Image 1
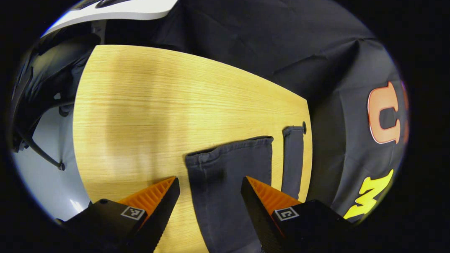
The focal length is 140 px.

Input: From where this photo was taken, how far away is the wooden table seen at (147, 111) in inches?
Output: Roughly 5.1 inches.
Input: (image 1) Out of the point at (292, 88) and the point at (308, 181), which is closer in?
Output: The point at (308, 181).
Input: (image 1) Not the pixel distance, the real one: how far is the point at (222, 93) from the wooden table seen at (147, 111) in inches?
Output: Roughly 4.6 inches.
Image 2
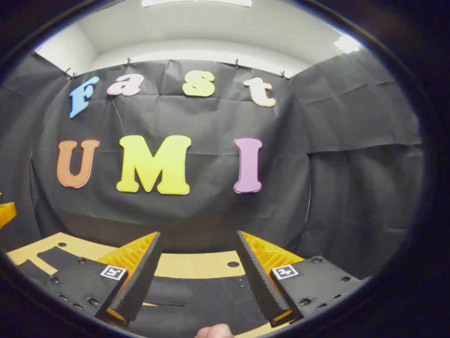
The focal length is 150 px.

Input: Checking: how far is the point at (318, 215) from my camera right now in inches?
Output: Roughly 31.0 inches.
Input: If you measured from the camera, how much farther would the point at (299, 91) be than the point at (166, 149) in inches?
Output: Roughly 11.4 inches.
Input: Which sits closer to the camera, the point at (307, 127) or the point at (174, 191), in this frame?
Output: The point at (174, 191).
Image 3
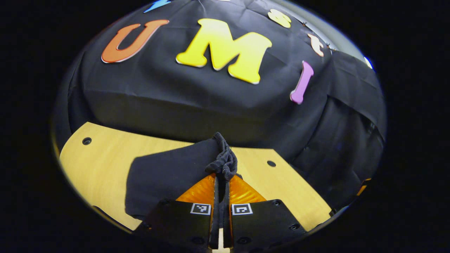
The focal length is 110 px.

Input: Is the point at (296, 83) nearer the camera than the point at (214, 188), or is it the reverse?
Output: The point at (214, 188).
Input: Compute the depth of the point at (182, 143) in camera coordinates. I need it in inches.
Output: Roughly 17.9 inches.
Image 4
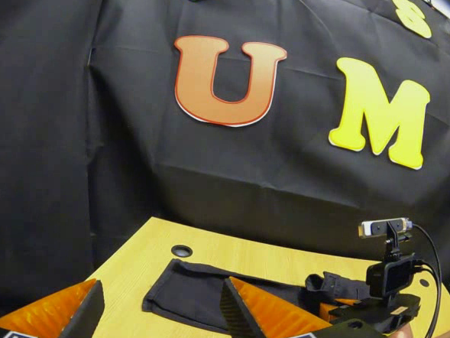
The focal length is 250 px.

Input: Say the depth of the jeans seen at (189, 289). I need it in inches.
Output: Roughly 16.0 inches.
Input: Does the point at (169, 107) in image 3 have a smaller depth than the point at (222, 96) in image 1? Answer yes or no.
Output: No.
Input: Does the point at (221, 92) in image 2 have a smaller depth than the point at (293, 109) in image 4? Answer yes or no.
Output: No.
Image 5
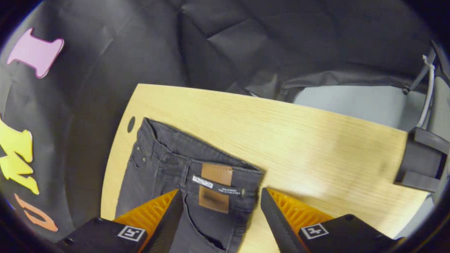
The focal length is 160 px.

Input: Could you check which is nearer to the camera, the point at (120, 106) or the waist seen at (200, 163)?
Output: The waist seen at (200, 163).
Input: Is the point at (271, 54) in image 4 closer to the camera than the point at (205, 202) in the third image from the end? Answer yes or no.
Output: No.
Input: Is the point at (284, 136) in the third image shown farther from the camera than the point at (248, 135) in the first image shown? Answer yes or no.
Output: Yes.
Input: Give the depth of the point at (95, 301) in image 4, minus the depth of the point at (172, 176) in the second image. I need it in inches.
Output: -21.4 inches.
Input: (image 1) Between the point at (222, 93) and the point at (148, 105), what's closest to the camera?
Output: The point at (148, 105).
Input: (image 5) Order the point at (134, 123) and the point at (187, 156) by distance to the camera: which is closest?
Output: The point at (187, 156).
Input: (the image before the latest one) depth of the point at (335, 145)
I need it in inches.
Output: Roughly 25.0 inches.
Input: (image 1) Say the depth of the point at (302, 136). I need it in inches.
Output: Roughly 15.7 inches.
